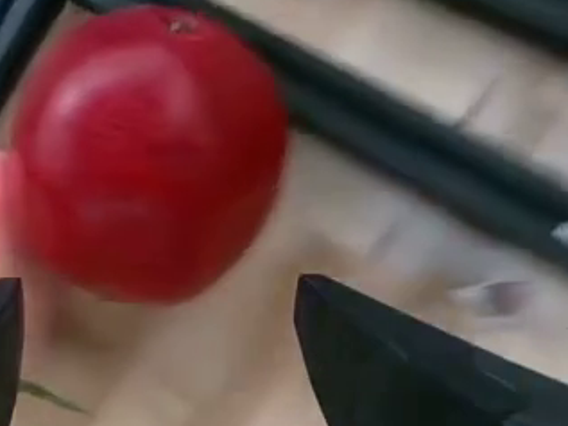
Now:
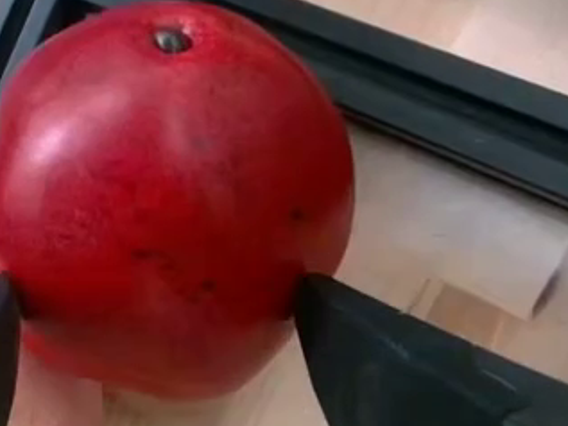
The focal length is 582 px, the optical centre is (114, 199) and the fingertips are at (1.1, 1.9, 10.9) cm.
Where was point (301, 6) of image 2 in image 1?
[229, 12]
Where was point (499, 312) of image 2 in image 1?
[349, 253]
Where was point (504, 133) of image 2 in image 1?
[366, 121]
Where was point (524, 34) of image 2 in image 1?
[387, 54]
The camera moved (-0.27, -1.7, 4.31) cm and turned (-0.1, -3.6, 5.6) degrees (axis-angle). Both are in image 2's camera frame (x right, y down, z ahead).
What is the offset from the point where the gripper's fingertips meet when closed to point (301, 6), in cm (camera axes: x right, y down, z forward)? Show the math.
Match in image 1: (229, 12)
Lens distortion: small
Without the rotation = (229, 12) rotated by (0.1, 3.6, -5.6) degrees = (248, -4)
Parallax in x = 248 - 301 = -53 px
Pixels from centre = 248 - 114 = 134 px
Depth = (focal length * move right - pixels from centre * move ahead) / parallax = (582 * (-0.27) - 134 * 4.31) / (-53) = (-157.14 - 577.54) / (-53) = -734.68 / (-53) = 13.9 cm
Right of the camera = (x - centre x) * depth / focal length = (301 - 114) * 13.9 / 582 = 4.5 cm
Down from the camera = (y - centre y) * depth / focal length = (6 - 199) * 13.9 / 582 = -4.6 cm
From the fingertips = (right, down, depth) - fingertips = (4.5, -4.6, 13.9) - (1.1, 1.9, 10.9) = (3.4, -6.5, 3.0) cm
Would the fingertips close on that exact spot? no
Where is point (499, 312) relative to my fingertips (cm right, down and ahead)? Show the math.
Match in image 1: (349, 253)
Lens distortion: small
Without the rotation = (349, 253) rotated by (0.1, 3.6, -5.6) degrees = (397, 228)
Parallax in x = 397 - 499 = -102 px
Pixels from centre = 397 - 114 = 283 px
Depth = (focal length * move right - pixels from centre * move ahead) / parallax = (582 * (-0.27) - 283 * 4.31) / (-102) = (-157.14 - 1219.73) / (-102) = -1376.87 / (-102) = 13.5 cm
Right of the camera = (x - centre x) * depth / focal length = (499 - 114) * 13.5 / 582 = 8.9 cm
Down from the camera = (y - centre y) * depth / focal length = (312 - 199) * 13.5 / 582 = 2.6 cm
From the fingertips = (right, down, depth) - fingertips = (8.9, 2.6, 13.5) - (1.1, 1.9, 10.9) = (7.8, 0.7, 2.6) cm
Would the fingertips close on that exact spot? no
